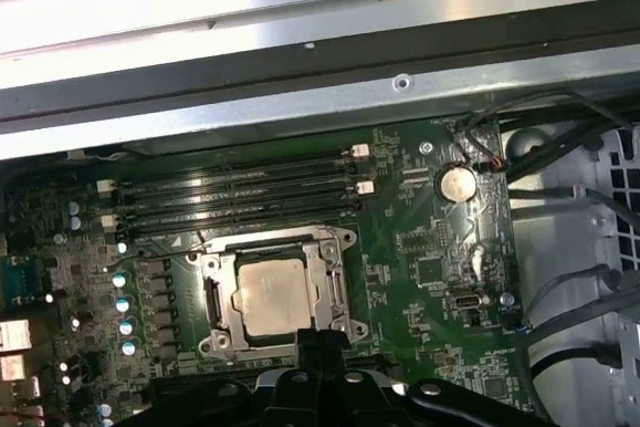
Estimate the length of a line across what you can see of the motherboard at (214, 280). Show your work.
Real size: about 30.8 cm
Endpoints: (4, 295), (514, 261)
Size in pixels = sqrt((514 - 4)^2 + (295 - 261)^2) = 511 px
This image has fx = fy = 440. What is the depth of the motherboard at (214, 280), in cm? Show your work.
Depth = focal length * real size / size in pixels = 440 * 30.8 / 511 = 26.5 cm
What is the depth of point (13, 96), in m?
0.116
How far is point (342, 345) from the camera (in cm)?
14.6
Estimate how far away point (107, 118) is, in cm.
11.6
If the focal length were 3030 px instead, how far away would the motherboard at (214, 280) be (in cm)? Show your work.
Depth = focal length * real size / size in pixels = 3030 * 30.8 / 511 = 182.6 cm
